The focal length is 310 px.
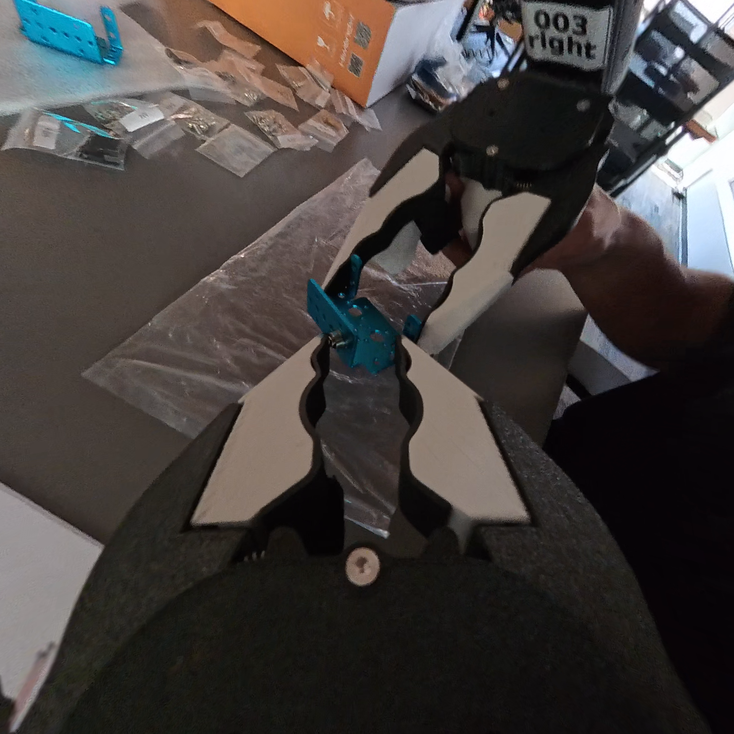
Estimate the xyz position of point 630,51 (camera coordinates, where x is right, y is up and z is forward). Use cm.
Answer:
(12.4, 14.9, 14.5)

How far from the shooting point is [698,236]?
285.8 cm

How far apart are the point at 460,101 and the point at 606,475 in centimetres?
25.5

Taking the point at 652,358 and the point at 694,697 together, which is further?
the point at 652,358

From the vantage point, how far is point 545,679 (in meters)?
0.040

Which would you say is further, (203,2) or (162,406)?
(203,2)

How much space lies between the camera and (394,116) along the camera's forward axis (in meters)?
0.393

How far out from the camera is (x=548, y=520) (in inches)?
2.46

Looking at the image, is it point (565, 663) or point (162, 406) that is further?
point (162, 406)

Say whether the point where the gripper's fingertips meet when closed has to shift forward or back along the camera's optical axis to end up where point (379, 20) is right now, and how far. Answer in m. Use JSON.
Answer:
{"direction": "forward", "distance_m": 0.155}

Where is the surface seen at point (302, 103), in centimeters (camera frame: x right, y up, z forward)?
(-6.9, 28.2, 33.1)

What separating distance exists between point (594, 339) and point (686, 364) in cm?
174.0

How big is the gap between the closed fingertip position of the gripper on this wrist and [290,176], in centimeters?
20.8

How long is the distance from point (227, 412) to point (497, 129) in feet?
0.606

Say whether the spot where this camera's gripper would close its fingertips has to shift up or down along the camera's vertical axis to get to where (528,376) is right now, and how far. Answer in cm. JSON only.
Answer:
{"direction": "down", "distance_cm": 2.3}

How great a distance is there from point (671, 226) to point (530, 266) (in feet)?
14.148

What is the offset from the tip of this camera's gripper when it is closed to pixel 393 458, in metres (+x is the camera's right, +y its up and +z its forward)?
(0.017, -0.072, 0.040)

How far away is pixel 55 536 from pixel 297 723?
15.1 cm

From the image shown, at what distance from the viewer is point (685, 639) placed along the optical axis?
0.145 metres

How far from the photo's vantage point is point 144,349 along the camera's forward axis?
6.65 inches

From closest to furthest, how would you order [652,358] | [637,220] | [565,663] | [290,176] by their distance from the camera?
[565,663], [637,220], [290,176], [652,358]

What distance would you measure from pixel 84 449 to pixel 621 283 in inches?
14.60

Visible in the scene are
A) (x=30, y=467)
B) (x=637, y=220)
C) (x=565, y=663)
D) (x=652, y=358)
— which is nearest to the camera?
(x=565, y=663)

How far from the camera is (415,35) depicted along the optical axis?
1.256 ft

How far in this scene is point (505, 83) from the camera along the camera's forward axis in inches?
6.41

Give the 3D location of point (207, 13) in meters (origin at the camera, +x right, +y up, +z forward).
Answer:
(-0.177, 0.391, 0.340)

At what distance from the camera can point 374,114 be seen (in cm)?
37.5
